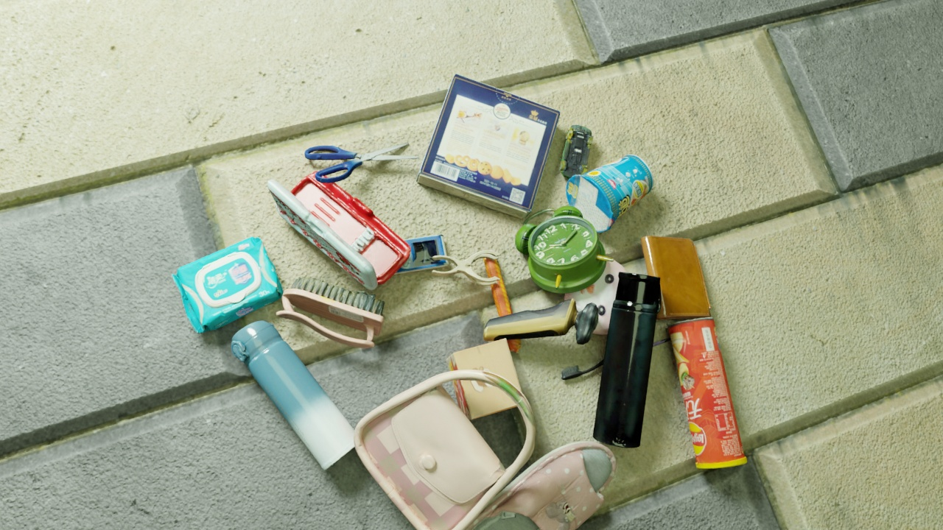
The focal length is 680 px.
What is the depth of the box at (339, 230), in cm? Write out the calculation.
Edge pixels: (269, 180), (388, 280)
True span parallel to the image plane ≈ 21.8 cm
Span in the image = √((388 - 269)² + (280 - 180)²) = 155 px
Distance = focal length · true span / span in the image = 680 · 21.8 / 155 = 95.6 cm
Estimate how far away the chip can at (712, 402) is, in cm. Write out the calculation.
Edge pixels: (691, 319), (722, 467)
True span parallel to the image plane ≈ 22.5 cm
Span in the image = √((722 - 691)² + (467 - 319)²) = 151 px
Distance = focal length · true span / span in the image = 680 · 22.5 / 151 = 101.3 cm
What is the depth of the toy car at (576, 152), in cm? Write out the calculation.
Edge pixels: (577, 124), (568, 179)
True span parallel to the image plane ≈ 8.8 cm
Span in the image = √((577 - 568)² + (179 - 124)²) = 56 px
Distance = focal length · true span / span in the image = 680 · 8.8 / 56 = 106.9 cm
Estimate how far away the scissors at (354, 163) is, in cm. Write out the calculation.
Edge pixels: (308, 159), (416, 156)
True span parallel to the image plane ≈ 16.2 cm
Span in the image = √((416 - 308)² + (159 - 156)²) = 108 px
Distance = focal length · true span / span in the image = 680 · 16.2 / 108 = 102.0 cm
